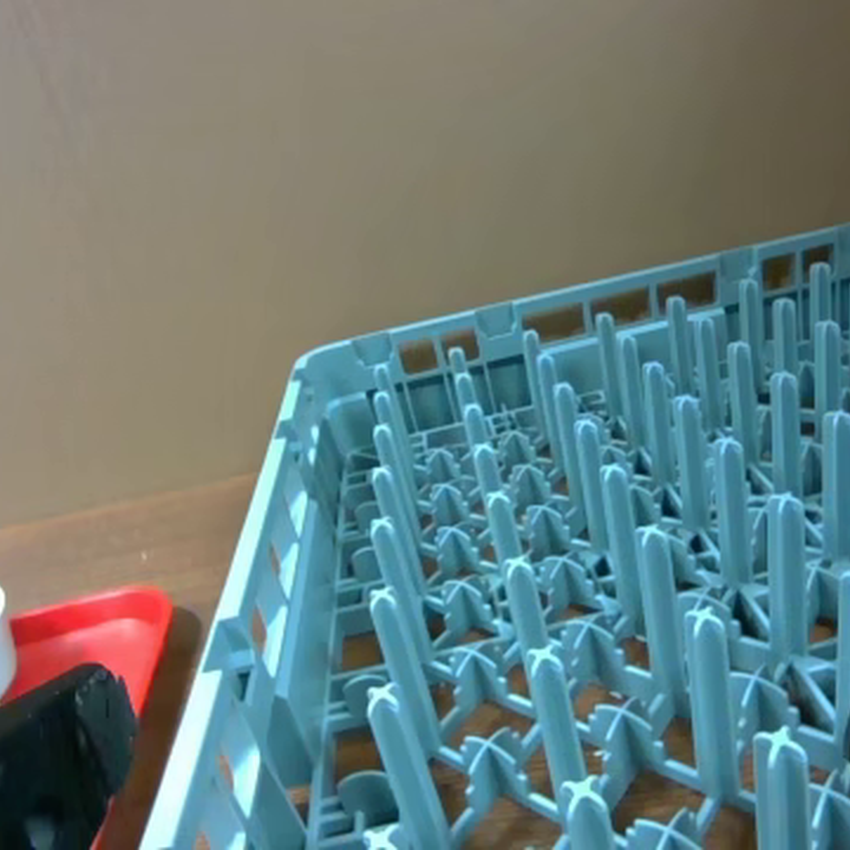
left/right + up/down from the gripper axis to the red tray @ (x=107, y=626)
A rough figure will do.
235 millimeters left, 237 millimeters down

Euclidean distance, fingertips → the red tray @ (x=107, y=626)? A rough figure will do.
450 millimeters

